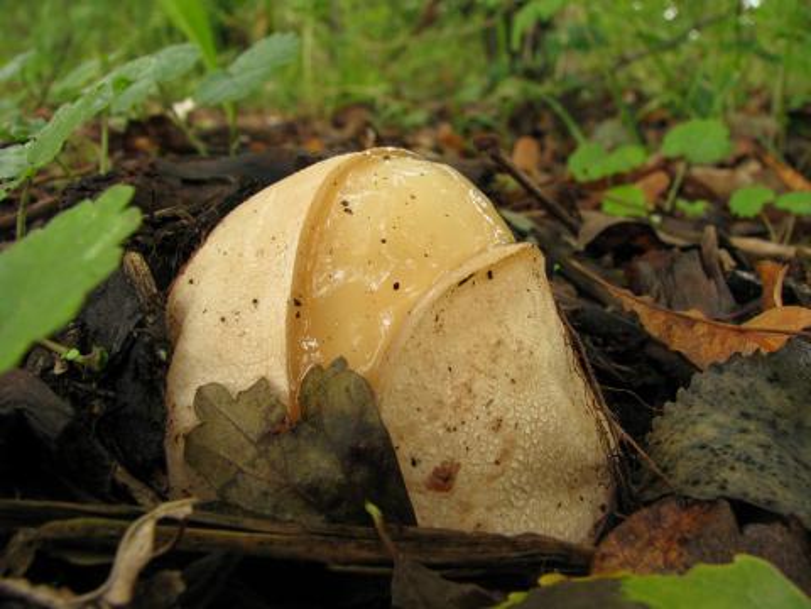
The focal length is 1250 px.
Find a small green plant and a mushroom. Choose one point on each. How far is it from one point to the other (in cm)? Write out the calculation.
Small green plant: pixel (636, 156), depth ≈ 26.4 cm
Mushroom: pixel (402, 335), depth ≈ 13.5 cm
Difference across the image ≈ 6.0 cm
Depth difference = 26.4 − 13.5 = 12.9 cm
Straight-line distance = √(difference across the image² + depth difference²) = √(6.0² + 12.9²) = 14.2 cm
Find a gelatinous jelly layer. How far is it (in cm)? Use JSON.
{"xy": [382, 256], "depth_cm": 14.1}
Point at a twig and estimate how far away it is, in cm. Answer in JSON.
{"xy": [527, 183], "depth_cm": 20.5}
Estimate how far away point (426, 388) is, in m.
0.134
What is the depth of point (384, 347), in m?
0.136
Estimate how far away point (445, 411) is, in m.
0.134
